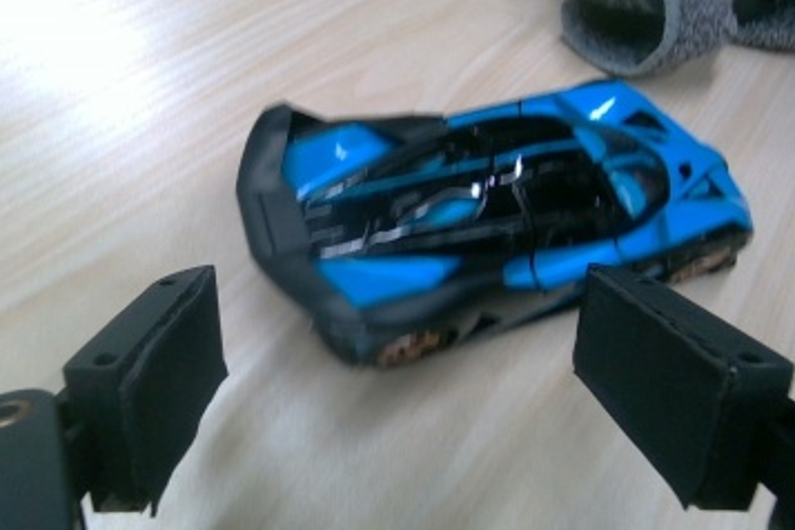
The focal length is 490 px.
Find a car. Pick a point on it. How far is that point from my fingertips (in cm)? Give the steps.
Where the fingertips would meet: pixel (393, 295), depth ~ 11.4 cm
Car: pixel (486, 223), depth ~ 11.9 cm
Ahead = object depth - fingertip depth = 11.9 - 11.4 = 0.5 cm
Right of the fingertips ~ 2.3 cm
Down from the fingertips ~ -1.7 cm
Straight-line distance = sqrt(ahead**2 + right**2 + down**2) = sqrt(0.5**2 + 2.3**2 + (-1.7)**2) = 2.9 cm
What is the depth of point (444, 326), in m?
0.114
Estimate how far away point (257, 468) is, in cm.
11.3
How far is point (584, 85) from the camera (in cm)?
15.5
